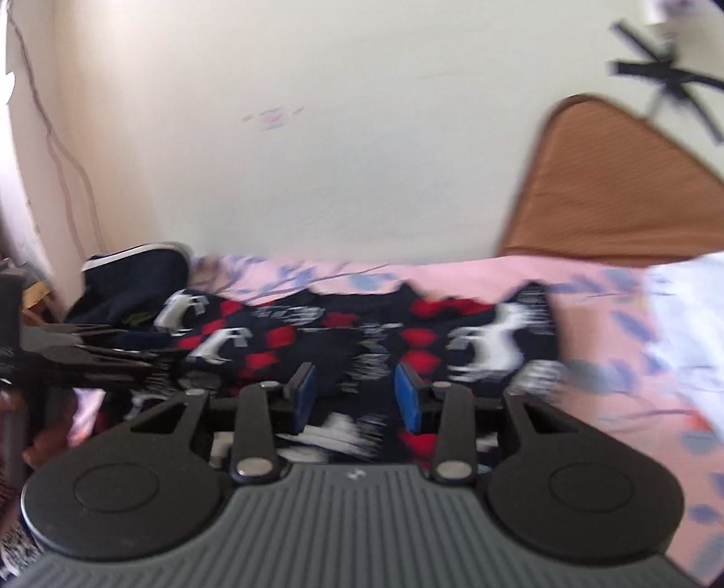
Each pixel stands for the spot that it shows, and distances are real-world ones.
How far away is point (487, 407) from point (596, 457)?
3.6 cm

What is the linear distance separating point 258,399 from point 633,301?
0.32m

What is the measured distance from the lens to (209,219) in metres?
0.45

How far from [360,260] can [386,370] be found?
0.21m

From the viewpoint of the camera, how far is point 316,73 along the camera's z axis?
301mm

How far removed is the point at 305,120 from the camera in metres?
0.34

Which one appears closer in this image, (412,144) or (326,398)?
(326,398)

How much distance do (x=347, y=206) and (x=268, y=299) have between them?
0.14 metres

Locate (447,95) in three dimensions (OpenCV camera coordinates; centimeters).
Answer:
(8.7, -19.1, 27.5)

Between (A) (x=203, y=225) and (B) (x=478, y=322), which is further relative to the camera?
(A) (x=203, y=225)

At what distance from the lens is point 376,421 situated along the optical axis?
18.7 cm

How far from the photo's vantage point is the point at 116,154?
0.46 metres

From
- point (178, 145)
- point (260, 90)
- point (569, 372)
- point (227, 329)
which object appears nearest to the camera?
point (569, 372)

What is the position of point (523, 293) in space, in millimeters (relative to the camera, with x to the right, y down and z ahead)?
(118, -1, 219)

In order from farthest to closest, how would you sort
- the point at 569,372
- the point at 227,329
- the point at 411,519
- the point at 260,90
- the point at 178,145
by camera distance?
the point at 178,145 → the point at 260,90 → the point at 227,329 → the point at 569,372 → the point at 411,519

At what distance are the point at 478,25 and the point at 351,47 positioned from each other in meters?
0.13

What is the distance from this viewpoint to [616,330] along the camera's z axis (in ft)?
0.70

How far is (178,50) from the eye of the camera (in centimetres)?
32.5

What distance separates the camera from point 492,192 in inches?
12.23

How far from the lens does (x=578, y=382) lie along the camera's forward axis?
186 millimetres

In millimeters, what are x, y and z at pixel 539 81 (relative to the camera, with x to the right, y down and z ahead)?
(171, -200, 235)

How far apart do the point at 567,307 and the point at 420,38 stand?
11.19 inches

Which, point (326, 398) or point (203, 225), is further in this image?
point (203, 225)
